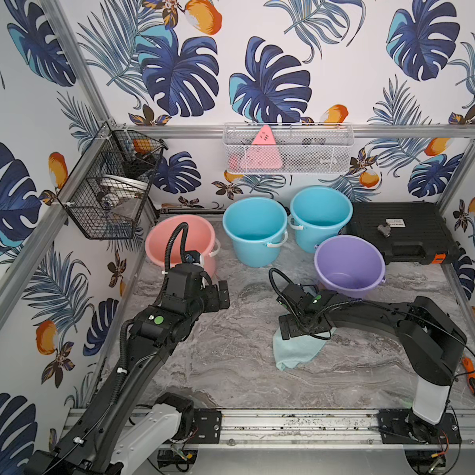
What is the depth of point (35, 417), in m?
0.67
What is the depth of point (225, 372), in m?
0.85
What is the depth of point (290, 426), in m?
0.77
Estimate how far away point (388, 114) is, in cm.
92.2
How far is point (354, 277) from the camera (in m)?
1.05
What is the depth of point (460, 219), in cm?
110.5
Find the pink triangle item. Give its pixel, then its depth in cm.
(263, 151), 94.2 cm
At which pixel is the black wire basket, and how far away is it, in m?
(104, 198), 0.850 m
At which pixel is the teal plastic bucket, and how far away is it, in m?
(252, 223), 1.028 m
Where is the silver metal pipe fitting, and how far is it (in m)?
(386, 230), 1.075 m
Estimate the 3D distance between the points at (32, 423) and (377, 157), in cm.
121.4
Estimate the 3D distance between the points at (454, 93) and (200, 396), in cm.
113.5
